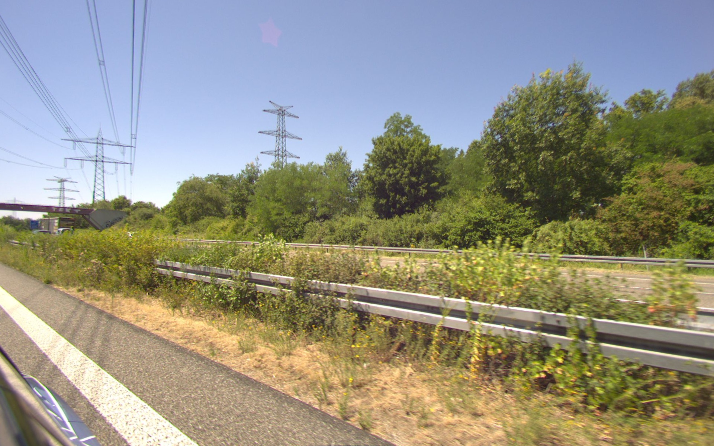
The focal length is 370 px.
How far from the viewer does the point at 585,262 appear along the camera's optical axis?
18.7 m

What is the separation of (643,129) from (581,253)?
14831mm

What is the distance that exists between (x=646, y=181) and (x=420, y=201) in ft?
53.2

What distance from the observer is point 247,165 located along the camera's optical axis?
5194cm

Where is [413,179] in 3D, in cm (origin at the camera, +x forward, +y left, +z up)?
(3180, -534, 355)

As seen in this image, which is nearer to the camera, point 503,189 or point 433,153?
point 503,189

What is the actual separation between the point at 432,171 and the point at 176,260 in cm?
2658

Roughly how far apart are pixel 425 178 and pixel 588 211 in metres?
12.2

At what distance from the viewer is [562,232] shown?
2273cm

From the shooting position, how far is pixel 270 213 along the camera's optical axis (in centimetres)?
4129

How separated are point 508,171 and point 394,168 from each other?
1060 centimetres

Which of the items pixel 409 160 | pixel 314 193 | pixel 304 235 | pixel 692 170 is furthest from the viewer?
pixel 314 193

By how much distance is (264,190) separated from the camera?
4262 centimetres

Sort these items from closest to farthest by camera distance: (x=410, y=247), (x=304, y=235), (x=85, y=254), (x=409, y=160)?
(x=85, y=254) → (x=410, y=247) → (x=409, y=160) → (x=304, y=235)

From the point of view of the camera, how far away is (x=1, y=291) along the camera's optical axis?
906 centimetres

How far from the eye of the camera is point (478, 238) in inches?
998

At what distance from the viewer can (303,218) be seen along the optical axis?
133 feet

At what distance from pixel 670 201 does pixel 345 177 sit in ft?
93.3

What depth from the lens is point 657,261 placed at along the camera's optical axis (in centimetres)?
1688

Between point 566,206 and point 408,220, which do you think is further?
point 408,220

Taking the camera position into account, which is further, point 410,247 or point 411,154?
point 411,154

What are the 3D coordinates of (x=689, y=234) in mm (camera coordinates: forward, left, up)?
(19639, -17908, -672)

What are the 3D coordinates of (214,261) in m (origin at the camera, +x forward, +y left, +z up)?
(6.98, 2.58, -0.73)
